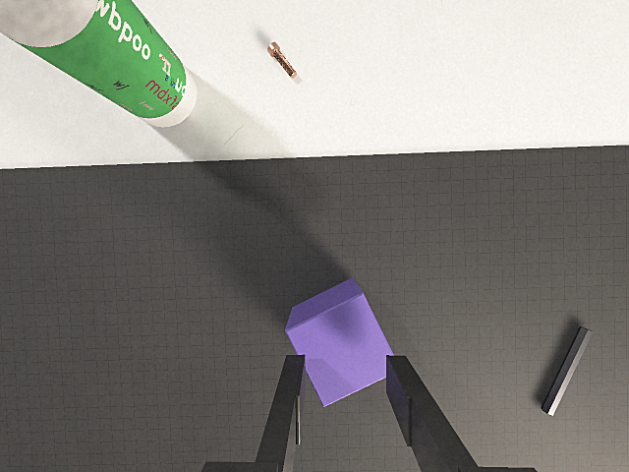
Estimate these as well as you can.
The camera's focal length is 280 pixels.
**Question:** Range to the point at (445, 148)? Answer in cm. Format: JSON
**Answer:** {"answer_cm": 18.3}

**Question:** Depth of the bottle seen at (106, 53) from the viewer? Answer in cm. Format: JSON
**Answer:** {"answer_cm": 11.6}

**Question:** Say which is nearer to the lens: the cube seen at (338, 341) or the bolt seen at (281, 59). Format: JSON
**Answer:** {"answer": "cube"}

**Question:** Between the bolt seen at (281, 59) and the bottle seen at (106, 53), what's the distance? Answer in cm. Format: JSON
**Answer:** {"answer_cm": 9.7}

